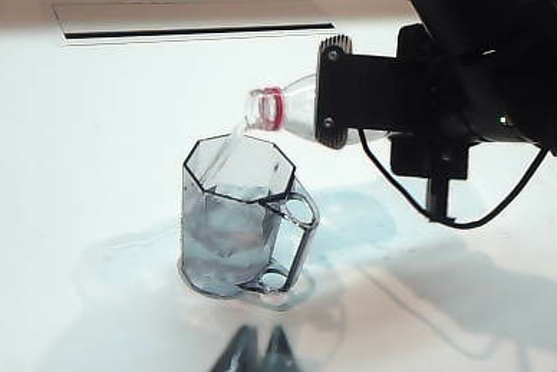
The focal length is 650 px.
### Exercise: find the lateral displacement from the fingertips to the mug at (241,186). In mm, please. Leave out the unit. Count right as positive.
-60

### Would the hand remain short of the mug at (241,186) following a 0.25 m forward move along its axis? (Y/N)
Y

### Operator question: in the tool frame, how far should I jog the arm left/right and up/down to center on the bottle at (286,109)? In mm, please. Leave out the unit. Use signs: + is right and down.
[-23, 166]

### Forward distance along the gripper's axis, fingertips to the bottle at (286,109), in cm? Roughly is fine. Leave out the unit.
35

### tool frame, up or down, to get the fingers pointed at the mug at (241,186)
down

